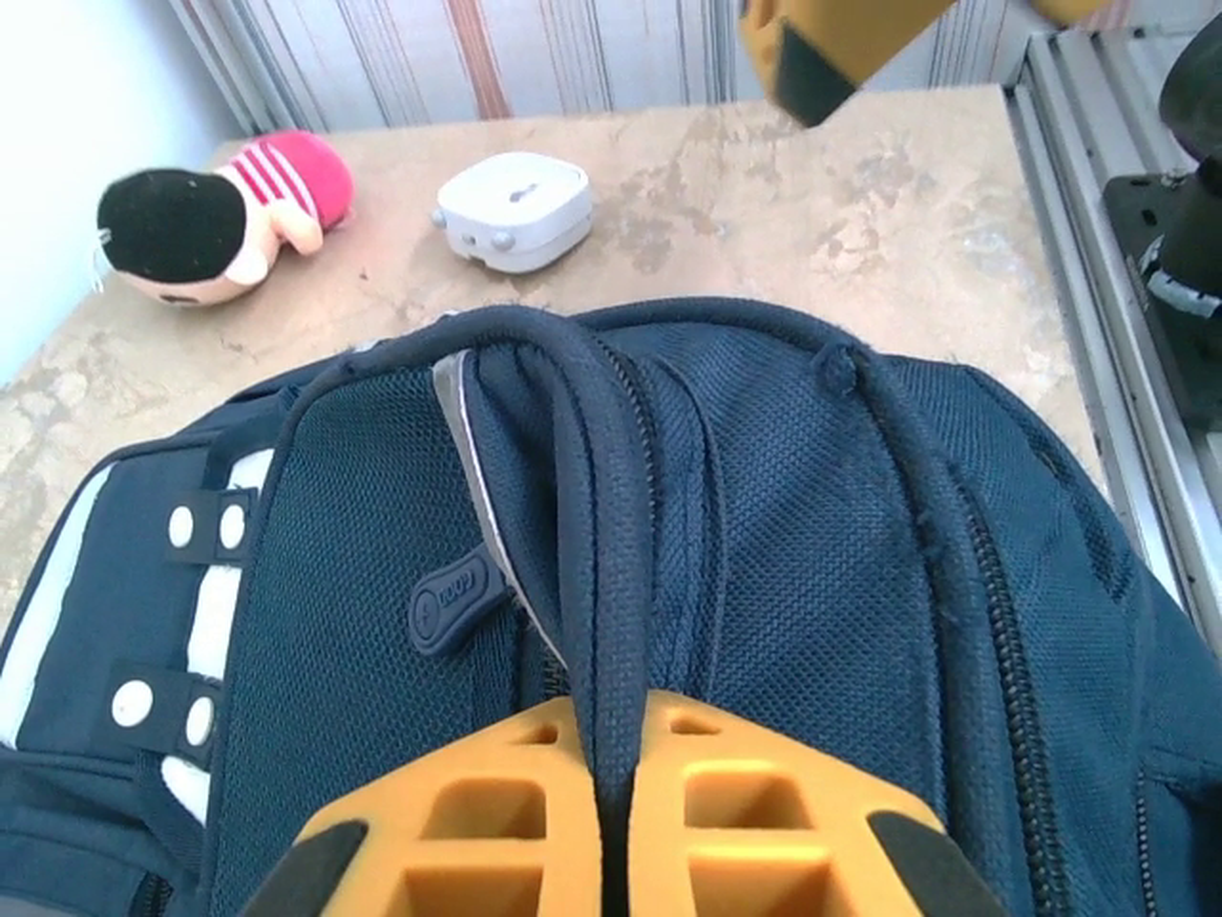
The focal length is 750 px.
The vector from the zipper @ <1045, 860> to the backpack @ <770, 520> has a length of 55 millimetres.
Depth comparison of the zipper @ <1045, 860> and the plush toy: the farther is the plush toy.
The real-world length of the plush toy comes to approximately 176 millimetres.
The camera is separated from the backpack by 116 millimetres.
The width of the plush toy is 86 millimetres.
